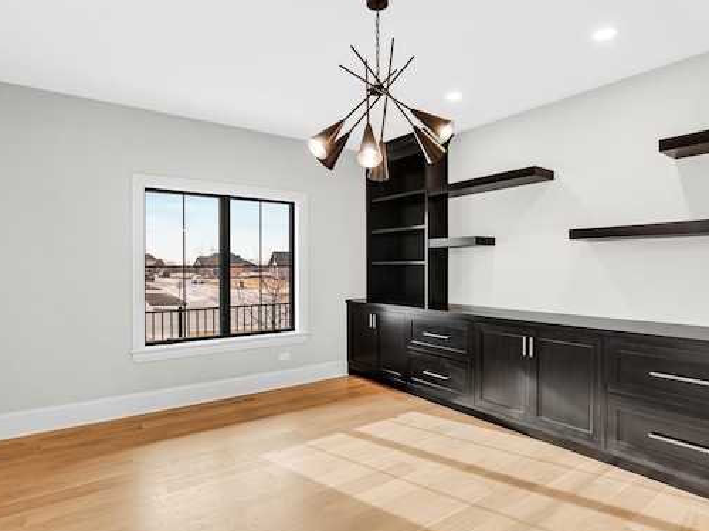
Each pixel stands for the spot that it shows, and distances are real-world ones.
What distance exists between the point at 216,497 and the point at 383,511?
940 mm

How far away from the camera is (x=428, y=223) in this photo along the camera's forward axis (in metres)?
4.69

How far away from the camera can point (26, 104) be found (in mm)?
3672

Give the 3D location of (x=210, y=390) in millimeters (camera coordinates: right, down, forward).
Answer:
(-1367, 1190, 4477)

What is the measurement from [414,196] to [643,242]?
98.7 inches

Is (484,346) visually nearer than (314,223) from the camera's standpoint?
Yes

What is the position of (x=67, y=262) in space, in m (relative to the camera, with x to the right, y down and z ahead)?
(-2.32, -0.02, 3.84)

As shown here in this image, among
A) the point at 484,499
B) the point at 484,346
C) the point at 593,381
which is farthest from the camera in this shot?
the point at 484,346

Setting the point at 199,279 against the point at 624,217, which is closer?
the point at 624,217

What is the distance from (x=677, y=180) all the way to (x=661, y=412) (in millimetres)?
1571

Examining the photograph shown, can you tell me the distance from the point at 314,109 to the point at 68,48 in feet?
5.95

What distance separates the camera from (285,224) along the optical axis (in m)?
5.13

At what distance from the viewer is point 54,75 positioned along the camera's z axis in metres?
3.46

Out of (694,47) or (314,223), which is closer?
(694,47)

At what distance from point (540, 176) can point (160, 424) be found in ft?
12.2

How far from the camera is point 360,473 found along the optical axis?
9.40ft

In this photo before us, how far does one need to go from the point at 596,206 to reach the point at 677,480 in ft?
6.48

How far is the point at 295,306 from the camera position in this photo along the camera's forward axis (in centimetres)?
514

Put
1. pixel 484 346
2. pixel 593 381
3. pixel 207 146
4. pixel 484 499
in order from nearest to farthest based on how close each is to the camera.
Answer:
1. pixel 484 499
2. pixel 593 381
3. pixel 484 346
4. pixel 207 146

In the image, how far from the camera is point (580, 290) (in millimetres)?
3672

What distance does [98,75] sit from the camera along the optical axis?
3.44 m

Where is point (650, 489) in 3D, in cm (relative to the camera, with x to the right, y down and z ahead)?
(169, 128, 259)

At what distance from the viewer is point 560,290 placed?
3.82 meters
